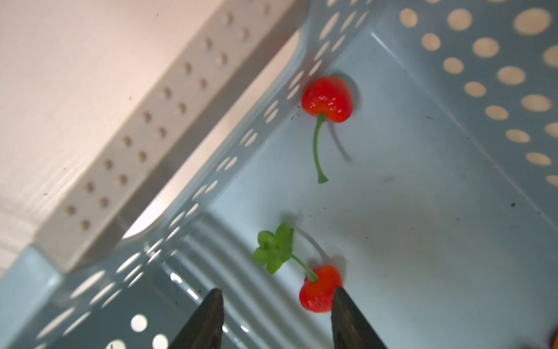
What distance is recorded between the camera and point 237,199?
0.435 ft

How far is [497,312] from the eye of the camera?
0.14m

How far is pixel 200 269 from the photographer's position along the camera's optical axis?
133 millimetres

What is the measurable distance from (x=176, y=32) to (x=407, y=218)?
0.565 ft

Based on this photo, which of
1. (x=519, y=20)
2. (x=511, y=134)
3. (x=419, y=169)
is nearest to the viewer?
(x=519, y=20)

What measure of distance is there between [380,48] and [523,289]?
0.537 feet

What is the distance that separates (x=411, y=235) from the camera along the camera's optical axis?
0.14 meters

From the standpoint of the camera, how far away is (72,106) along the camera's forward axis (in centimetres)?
12.6

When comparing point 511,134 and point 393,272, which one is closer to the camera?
point 511,134

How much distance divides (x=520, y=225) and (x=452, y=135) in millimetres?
68

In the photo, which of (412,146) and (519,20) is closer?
(519,20)

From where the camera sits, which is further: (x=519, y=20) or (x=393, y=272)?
(x=393, y=272)

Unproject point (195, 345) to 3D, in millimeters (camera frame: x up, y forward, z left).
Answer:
(-47, 63, 25)

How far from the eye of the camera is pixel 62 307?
2.26 inches

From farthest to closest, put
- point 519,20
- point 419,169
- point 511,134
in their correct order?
point 419,169
point 511,134
point 519,20

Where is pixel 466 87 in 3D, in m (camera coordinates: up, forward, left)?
(0.039, 0.110, -0.090)

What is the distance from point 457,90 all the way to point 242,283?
0.15 meters

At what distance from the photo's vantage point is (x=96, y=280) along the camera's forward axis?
0.06 metres

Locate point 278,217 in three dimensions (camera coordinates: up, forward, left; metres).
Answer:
(-0.025, 0.134, 0.001)

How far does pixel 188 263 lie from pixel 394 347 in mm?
138

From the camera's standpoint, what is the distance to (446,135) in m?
0.13

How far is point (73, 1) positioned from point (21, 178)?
103mm

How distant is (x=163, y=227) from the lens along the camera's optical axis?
87 millimetres
